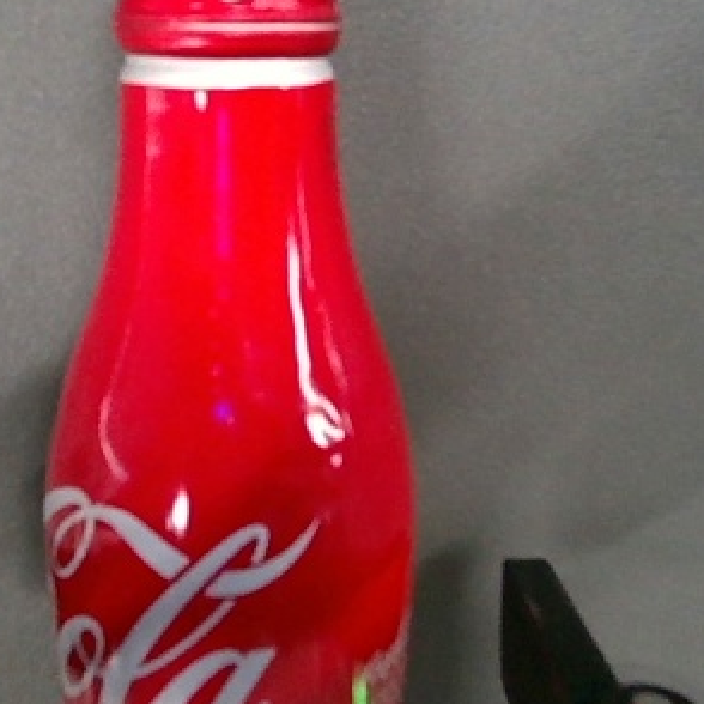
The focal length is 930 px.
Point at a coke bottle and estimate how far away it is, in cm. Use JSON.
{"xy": [231, 403], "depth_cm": 10.6}
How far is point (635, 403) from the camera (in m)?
0.160
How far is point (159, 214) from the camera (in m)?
0.110
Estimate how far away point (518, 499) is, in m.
0.163
